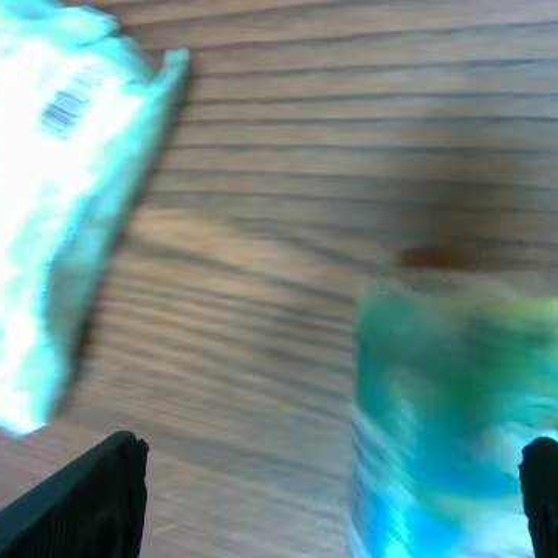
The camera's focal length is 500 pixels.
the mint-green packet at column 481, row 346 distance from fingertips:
3.7 centimetres
